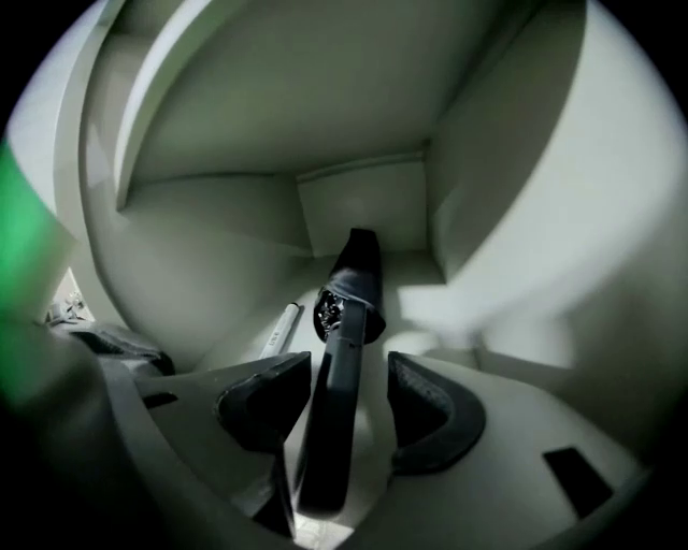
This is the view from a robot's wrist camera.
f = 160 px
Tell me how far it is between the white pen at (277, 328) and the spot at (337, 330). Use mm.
around 96 millimetres
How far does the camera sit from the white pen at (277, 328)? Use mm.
around 172 millimetres
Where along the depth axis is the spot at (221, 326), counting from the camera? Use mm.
around 197 millimetres
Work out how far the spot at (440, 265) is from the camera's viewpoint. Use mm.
around 236 millimetres
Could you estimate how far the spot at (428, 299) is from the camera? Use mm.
around 191 millimetres
